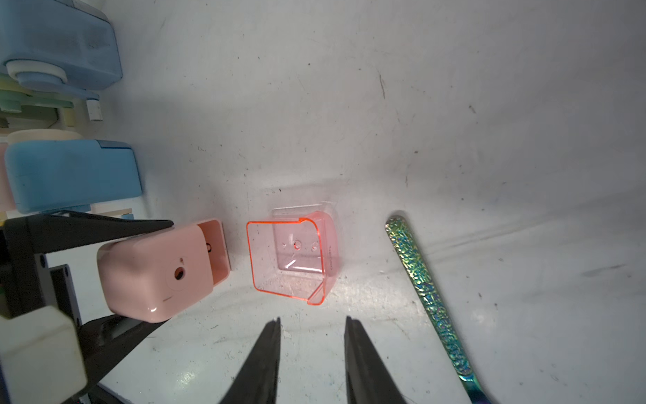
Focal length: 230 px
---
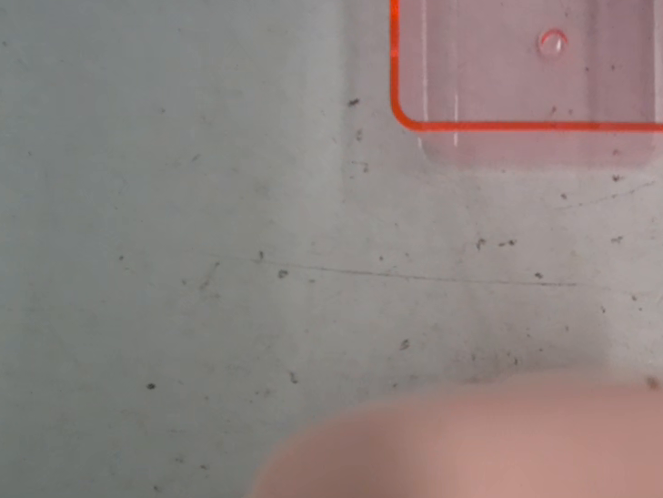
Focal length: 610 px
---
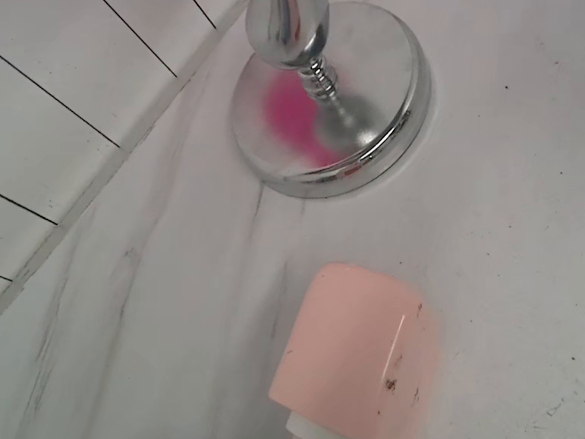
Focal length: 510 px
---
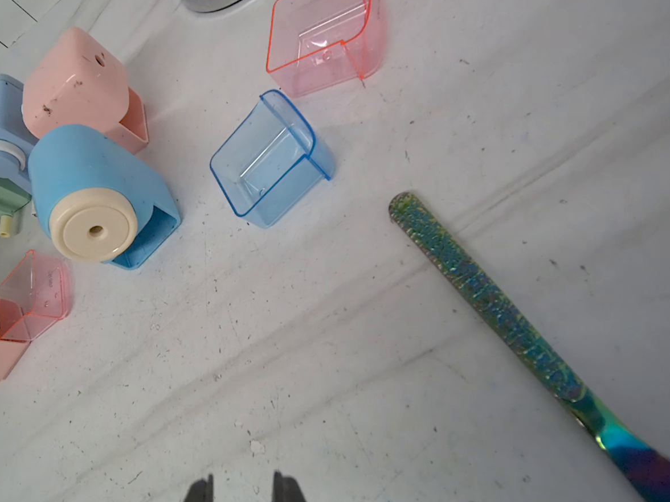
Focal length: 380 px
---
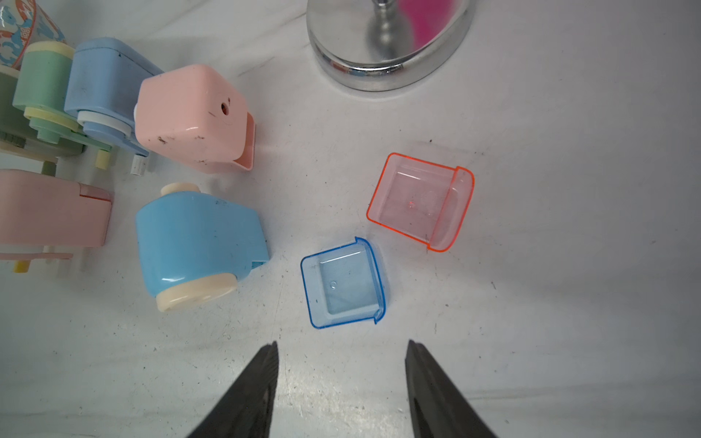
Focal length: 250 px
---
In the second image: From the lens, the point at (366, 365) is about 128 mm away.
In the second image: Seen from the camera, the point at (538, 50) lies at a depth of 123 mm.
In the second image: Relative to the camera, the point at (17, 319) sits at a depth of 155 mm.
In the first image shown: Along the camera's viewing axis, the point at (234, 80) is 192 mm out.
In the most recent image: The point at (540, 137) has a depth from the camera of 187 mm.
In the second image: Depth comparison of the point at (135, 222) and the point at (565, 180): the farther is the point at (135, 222).
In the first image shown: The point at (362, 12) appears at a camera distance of 151 mm.
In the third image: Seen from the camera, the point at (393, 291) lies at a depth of 213 mm.
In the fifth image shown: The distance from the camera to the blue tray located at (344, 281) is 206 mm.
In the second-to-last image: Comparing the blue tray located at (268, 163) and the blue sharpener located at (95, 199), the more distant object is the blue tray.
